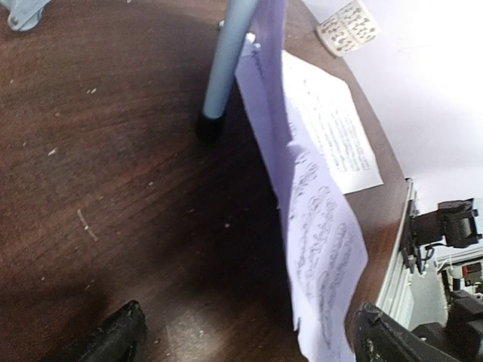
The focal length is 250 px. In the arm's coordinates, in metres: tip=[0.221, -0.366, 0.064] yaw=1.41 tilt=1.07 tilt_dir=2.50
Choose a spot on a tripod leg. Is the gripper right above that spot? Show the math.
Tripod leg: pixel (226, 69)
Going straight down, the gripper lands at: (189, 314)
Gap right in the picture: about -0.026 m (measured parallel to the ground, though from here the point appears right of the landing spot)
Gap up in the picture: about 0.116 m
Picture right, in the arm's axes = (cos(yaw), sin(yaw)) = (cos(1.41), sin(1.41)) = (0.160, 0.987)
Picture up, in the arm's axes = (-sin(yaw), cos(yaw)) = (-0.987, 0.160)
Move = gap right * picture right + gap up * picture up = -0.026 * (0.160, 0.987) + 0.116 * (-0.987, 0.160) = (-0.119, -0.007) m
New position = tip + move = (0.221, -0.366) + (-0.119, -0.007) = (0.102, -0.373) m
Length of the move = sqrt((-0.119)^2 + (-0.007)^2) = 0.119 m
Lined up (within 0.02 m)? 0.119 >= 0.02, so no
